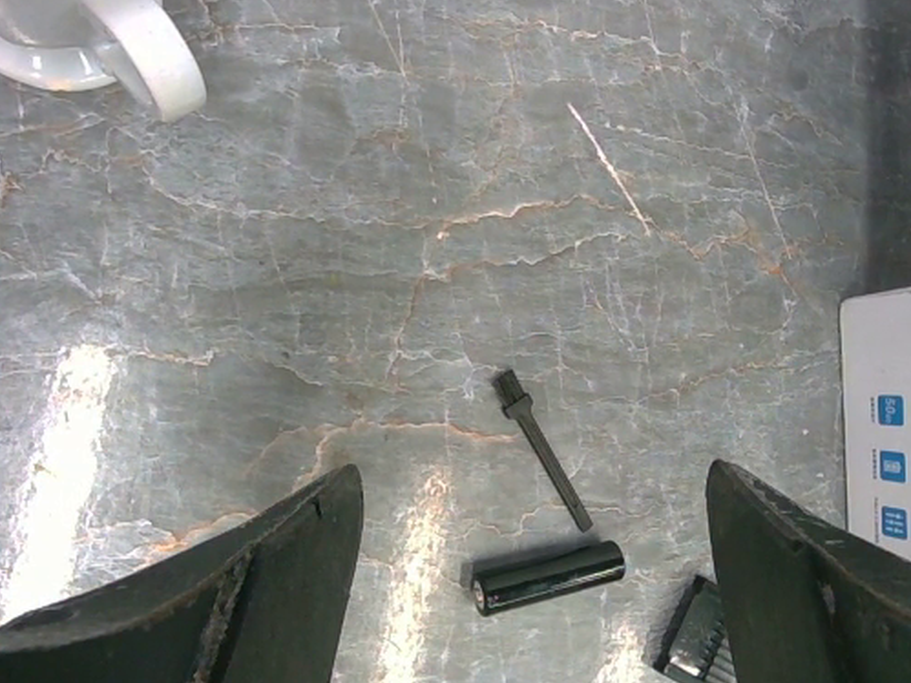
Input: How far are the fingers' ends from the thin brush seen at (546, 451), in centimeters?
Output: 16.2
